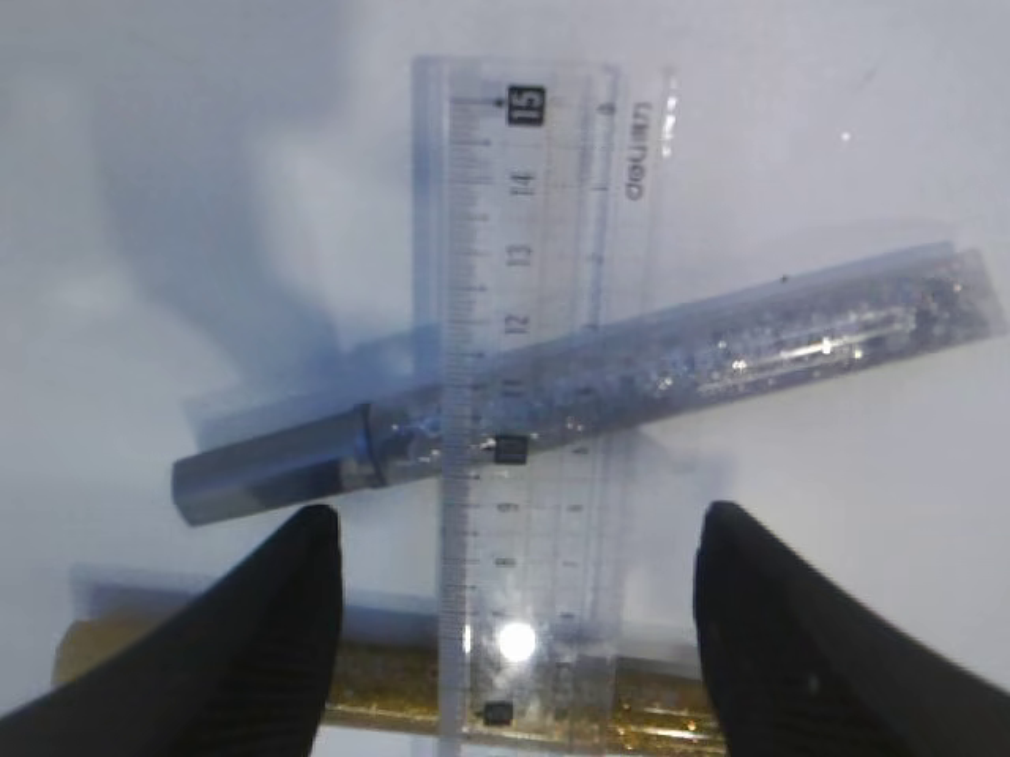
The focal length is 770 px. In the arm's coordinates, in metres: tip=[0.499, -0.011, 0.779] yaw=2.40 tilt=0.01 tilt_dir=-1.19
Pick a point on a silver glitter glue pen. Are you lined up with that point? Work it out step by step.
Silver glitter glue pen: pixel (906, 303)
Where the gripper would land: (520, 510)
Error right in the picture ≈ 0.058 m
Error up in the picture ≈ 0.038 m
Picture right, in the arm's axes = (cos(yaw), sin(yaw)) = (cos(2.40), sin(2.40)) = (-0.737, 0.675)
Picture up, in the arm's axes = (-sin(yaw), cos(yaw)) = (-0.675, -0.737)
Move = error right · picture right + error up · picture up = 0.058 · (-0.737, 0.675) + 0.038 · (-0.675, -0.737) = (-0.068, 0.011) m
Target = tip + move = (0.499, -0.011) + (-0.068, 0.011) = (0.431, 0.000) m
Length of the move = √((-0.068)² + 0.011²) = 0.069 m
Lined up (within 0.02 m)? 0.069 ≥ 0.02, so no
